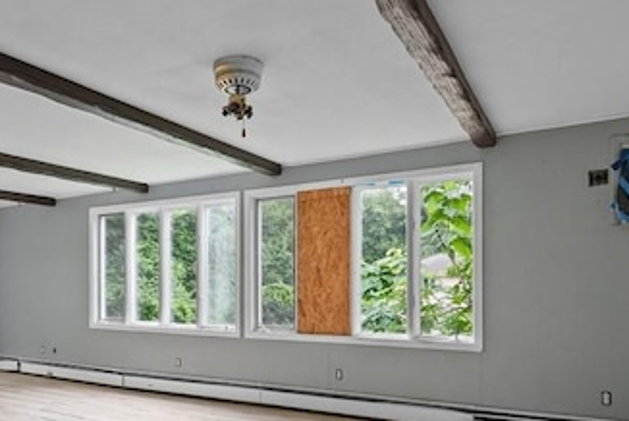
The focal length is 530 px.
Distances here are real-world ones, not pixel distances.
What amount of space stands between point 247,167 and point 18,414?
352 cm

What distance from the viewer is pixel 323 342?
553cm

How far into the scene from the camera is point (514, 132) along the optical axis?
497cm

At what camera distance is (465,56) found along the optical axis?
3380 millimetres

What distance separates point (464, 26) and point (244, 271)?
378 centimetres

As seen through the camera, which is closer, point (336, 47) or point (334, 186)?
point (336, 47)

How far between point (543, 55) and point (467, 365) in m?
2.71

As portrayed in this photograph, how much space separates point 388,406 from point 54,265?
528 cm

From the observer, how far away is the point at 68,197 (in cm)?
746

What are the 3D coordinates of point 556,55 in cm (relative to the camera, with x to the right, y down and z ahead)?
(134, -84, 342)

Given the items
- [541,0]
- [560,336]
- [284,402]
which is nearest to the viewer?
[541,0]

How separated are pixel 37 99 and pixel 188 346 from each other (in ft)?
11.8

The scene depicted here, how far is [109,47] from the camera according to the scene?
2932 mm

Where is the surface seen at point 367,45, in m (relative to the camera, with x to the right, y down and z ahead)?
(0.26, -0.87, 3.12)

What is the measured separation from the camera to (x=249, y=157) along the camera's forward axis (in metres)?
5.40

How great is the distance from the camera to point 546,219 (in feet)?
15.7

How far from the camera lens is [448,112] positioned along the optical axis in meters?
4.39

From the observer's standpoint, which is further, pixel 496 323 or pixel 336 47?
pixel 496 323

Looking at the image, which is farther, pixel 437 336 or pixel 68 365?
pixel 68 365

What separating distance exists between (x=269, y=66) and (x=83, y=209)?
16.7ft

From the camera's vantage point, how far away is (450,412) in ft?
15.8

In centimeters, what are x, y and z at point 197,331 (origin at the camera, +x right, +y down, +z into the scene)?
(-145, 149, 621)

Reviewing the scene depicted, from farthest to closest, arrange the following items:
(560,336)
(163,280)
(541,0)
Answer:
(163,280) > (560,336) > (541,0)
